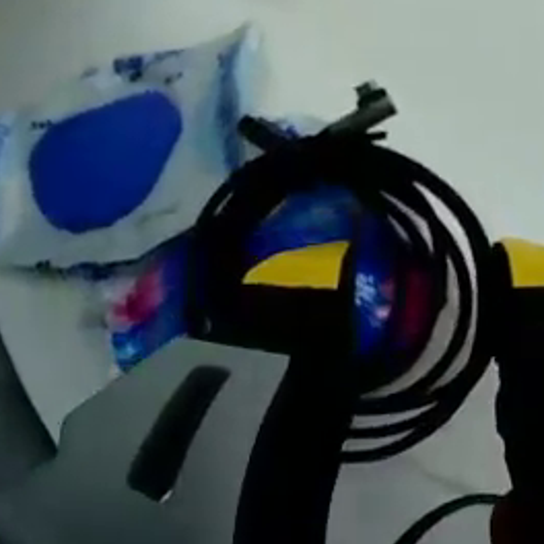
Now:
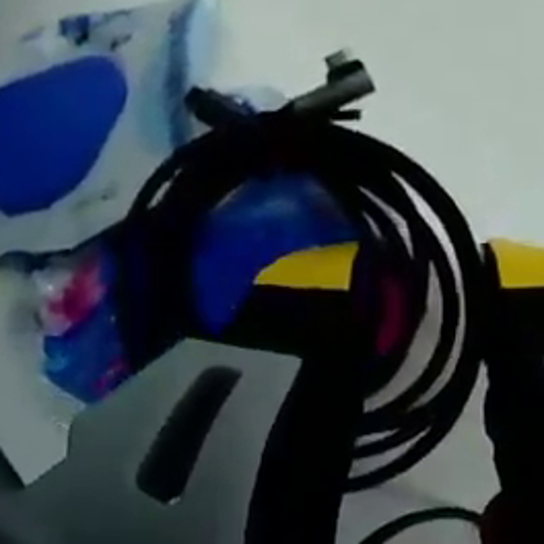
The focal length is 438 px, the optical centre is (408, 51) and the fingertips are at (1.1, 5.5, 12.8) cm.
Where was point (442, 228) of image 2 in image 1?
[460, 230]
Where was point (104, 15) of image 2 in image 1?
[155, 55]
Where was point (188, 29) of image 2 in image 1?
[235, 66]
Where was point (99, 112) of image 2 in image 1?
[157, 140]
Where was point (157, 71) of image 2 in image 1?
[210, 103]
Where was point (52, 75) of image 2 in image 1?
[109, 109]
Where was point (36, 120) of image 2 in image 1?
[95, 149]
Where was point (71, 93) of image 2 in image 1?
[128, 124]
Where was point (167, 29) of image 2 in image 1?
[217, 66]
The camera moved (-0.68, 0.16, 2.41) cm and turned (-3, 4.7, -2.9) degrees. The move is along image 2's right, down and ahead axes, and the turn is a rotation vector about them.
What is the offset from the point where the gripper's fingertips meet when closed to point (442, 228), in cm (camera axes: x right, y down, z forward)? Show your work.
Match in image 1: (460, 230)
Lens distortion: large, but it has little effect on this depth
With the camera's turn undone = (460, 230) rotated by (3, -4.7, 2.9) degrees = (415, 204)
Disparity in x = 415 - 442 = -27 px
Pixels from centre = 415 - 408 = 7 px
Depth = (focal length × move right - pixels from centre × move ahead) / disparity = (438 × (-0.68) - 7 × 2.41) / (-27) = (-297.84 - 16.87) / (-27) = -314.71 / (-27) = 11.7 cm
Right of the camera ≈ 1.0 cm
Down from the camera ≈ 5.1 cm
Offset = (right, down, depth) - fingertips = (1.0, 5.1, 11.7) - (1.1, 5.5, 12.8) = (-0.1, -0.4, -1.1) cm
Between the fingers? yes
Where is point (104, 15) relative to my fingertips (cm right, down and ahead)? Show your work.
Match in image 1: (155, 55)
Lens distortion: too large to triangulate
Depth by eye ≈ 18.3 cm
Right of the camera ≈ -15.5 cm
Down from the camera ≈ -1.8 cm
Offset = (right, down, depth) - fingertips = (-15.5, -1.8, 18.3) - (1.1, 5.5, 12.8) = (-16.6, -7.3, 5.5) cm
Between the fingers? no
